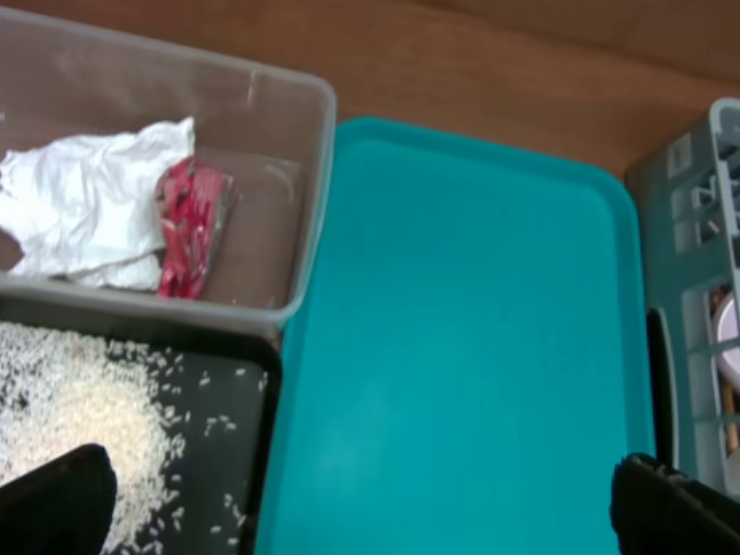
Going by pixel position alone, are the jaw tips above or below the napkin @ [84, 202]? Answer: Below.
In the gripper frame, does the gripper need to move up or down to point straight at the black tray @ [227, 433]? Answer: down
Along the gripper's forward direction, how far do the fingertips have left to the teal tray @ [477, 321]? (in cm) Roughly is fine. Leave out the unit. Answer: 31
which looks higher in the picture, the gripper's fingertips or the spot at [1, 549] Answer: The gripper's fingertips.
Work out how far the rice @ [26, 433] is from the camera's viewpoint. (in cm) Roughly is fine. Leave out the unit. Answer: 35
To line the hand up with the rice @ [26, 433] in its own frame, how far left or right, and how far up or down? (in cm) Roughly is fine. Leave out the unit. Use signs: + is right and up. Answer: -23, -17
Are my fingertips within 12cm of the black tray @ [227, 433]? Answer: No.
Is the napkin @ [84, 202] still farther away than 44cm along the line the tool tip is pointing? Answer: No.
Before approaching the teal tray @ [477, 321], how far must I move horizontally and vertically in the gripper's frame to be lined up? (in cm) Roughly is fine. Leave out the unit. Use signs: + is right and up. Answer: 9, -14
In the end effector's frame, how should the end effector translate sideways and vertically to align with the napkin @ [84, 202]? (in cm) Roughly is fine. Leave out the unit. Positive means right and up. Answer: -20, -4
